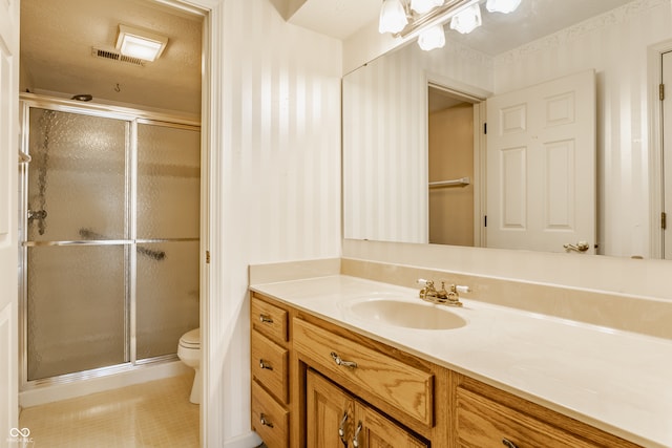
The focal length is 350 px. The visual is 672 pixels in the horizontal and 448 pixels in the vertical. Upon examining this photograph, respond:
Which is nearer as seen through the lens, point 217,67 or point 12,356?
point 12,356

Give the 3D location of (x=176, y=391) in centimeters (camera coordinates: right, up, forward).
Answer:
(-103, -109, 227)

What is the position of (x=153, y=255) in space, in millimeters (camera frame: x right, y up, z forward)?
(-1374, -238, 2643)

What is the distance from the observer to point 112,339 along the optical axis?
250 cm

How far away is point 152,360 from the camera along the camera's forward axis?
2.54 m

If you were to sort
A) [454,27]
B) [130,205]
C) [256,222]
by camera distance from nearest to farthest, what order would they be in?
1. [454,27]
2. [256,222]
3. [130,205]

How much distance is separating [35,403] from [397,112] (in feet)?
8.73

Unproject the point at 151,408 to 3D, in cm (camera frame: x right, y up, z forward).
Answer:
(-108, -108, 205)

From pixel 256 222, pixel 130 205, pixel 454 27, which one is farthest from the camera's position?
pixel 130 205

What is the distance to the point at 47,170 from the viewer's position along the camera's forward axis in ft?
7.57

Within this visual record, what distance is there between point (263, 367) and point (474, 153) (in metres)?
1.22

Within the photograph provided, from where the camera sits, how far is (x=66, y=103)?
2.26 metres

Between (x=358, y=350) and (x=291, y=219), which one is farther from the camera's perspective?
(x=291, y=219)

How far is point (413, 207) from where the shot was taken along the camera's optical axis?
1585mm

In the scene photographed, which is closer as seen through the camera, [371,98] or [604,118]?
[604,118]

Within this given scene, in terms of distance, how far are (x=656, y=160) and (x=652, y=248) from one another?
0.23m

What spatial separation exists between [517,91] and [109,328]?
2861 millimetres

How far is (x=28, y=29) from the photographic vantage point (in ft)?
6.45

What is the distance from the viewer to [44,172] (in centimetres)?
230

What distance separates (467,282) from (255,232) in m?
0.94

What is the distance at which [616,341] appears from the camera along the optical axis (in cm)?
87

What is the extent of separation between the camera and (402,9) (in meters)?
1.45

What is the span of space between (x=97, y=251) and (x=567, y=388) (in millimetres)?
2776
